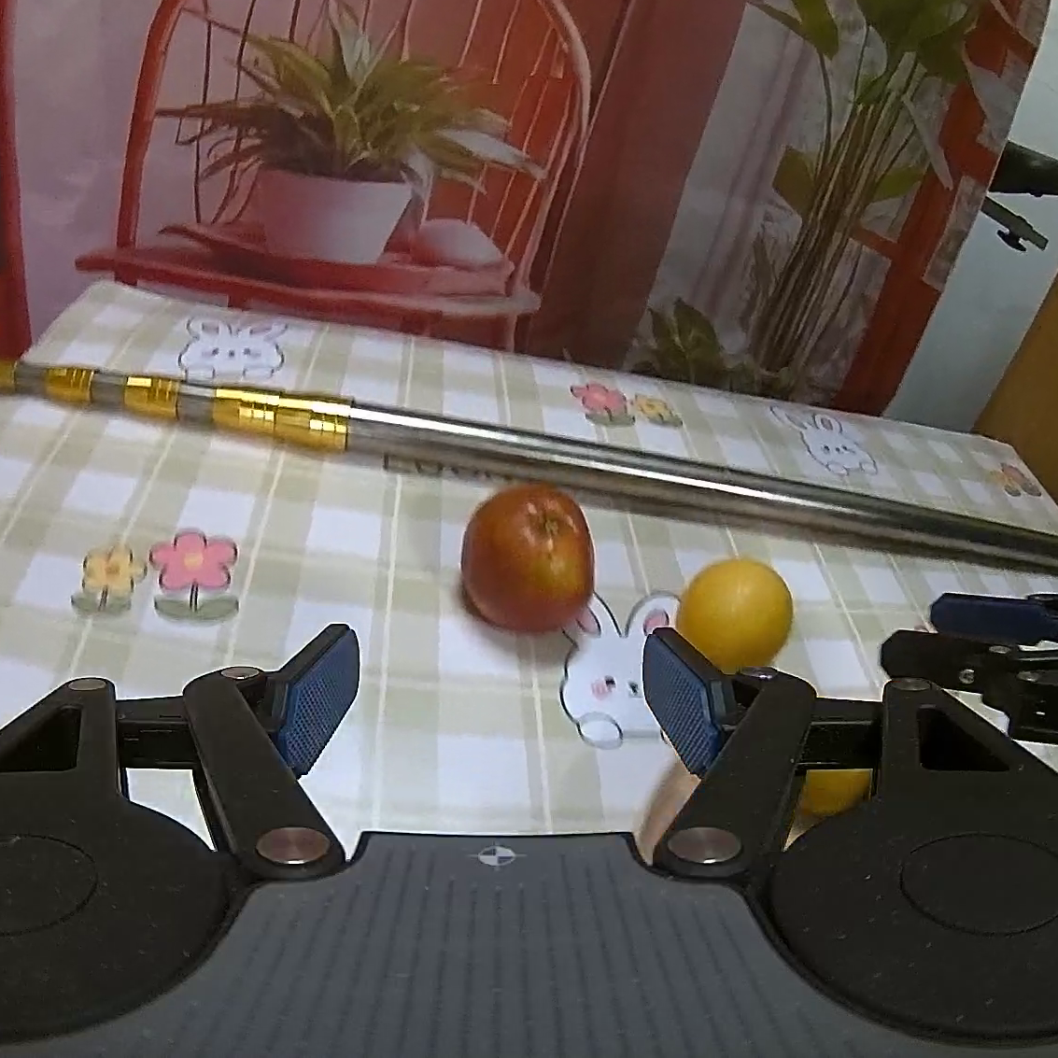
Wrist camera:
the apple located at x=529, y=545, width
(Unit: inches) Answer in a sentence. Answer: A gripper closing on the apple located at x=529, y=545 needs an opening of about 2.3 in.
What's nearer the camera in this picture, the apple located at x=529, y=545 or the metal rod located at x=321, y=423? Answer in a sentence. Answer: Comparing the apple located at x=529, y=545 with the metal rod located at x=321, y=423, the nearer to the camera is the apple.
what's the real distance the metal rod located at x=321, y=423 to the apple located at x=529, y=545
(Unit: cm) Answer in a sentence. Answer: distance from the metal rod located at x=321, y=423 to the apple located at x=529, y=545 is roughly 14.7 cm
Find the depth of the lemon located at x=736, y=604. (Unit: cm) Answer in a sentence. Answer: The lemon located at x=736, y=604 appears at a camera distance of 29.4 cm.
